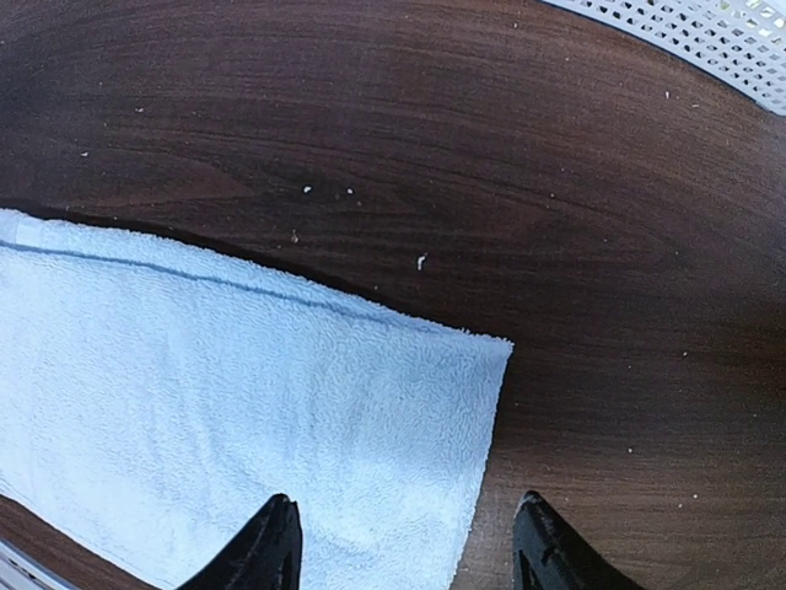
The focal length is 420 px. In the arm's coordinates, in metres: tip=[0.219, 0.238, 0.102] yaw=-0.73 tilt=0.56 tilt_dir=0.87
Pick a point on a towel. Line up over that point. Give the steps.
Towel: pixel (220, 393)
Spot straight below the gripper: (409, 446)
Error right in the image ≈ -0.086 m
Error up in the image ≈ 0.022 m
Image right, in the arm's axes = (cos(yaw), sin(yaw)) = (cos(-0.73), sin(-0.73)) = (0.745, -0.667)
Image up, in the arm's axes = (-sin(yaw), cos(yaw)) = (0.667, 0.745)
Move = error right * image right + error up * image up = -0.086 * (0.745, -0.667) + 0.022 * (0.667, 0.745) = (-0.049, 0.074) m
Target = tip + move = (0.219, 0.238) + (-0.049, 0.074) = (0.170, 0.312) m
Length of the move = sqrt((-0.049)^2 + 0.074^2) = 0.089 m
Lined up before the move (within 0.02 m)? 0.089 >= 0.02, so no
